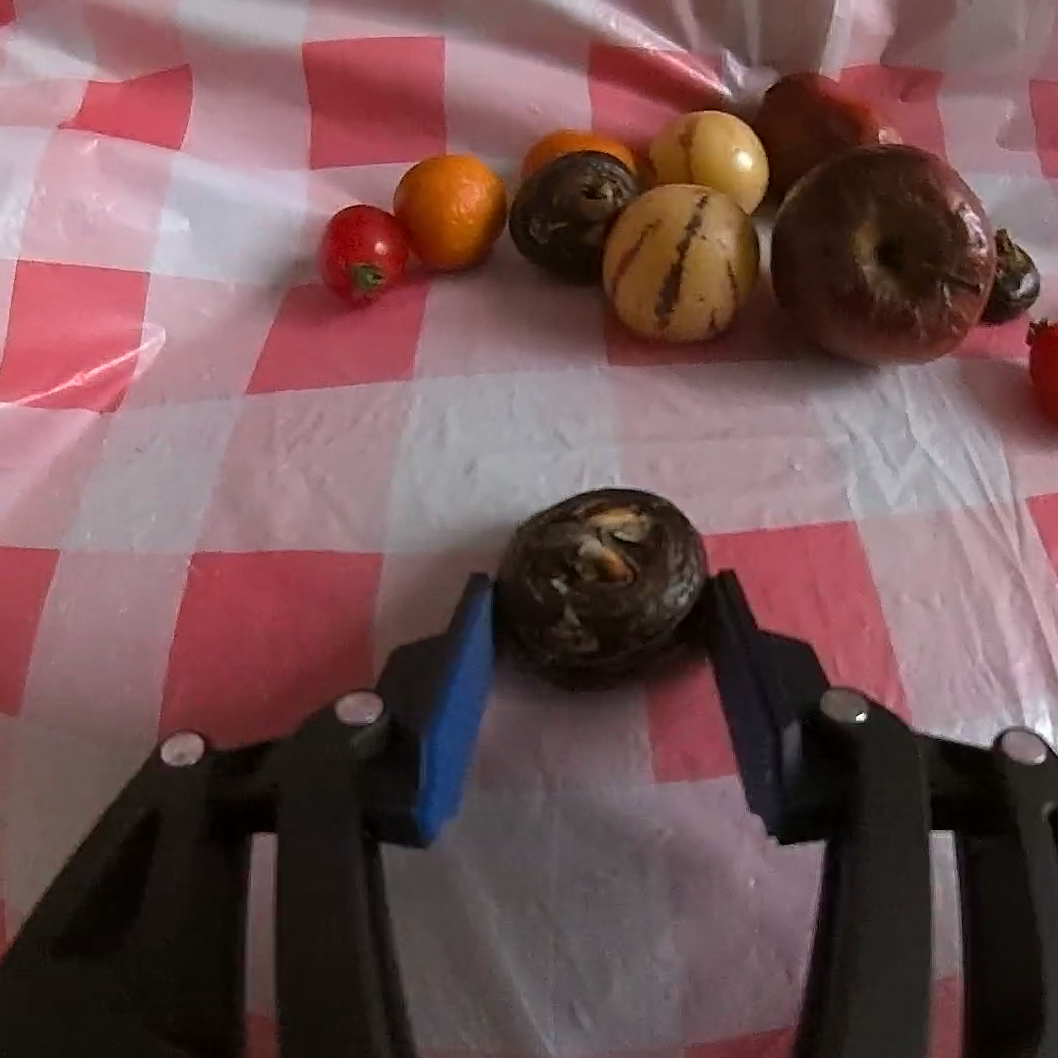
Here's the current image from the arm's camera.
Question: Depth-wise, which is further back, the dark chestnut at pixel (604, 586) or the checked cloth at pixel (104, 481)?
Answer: The checked cloth

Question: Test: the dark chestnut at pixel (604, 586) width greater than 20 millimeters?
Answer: Yep

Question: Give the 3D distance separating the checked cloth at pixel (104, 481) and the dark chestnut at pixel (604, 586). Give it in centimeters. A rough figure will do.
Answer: 16 centimeters

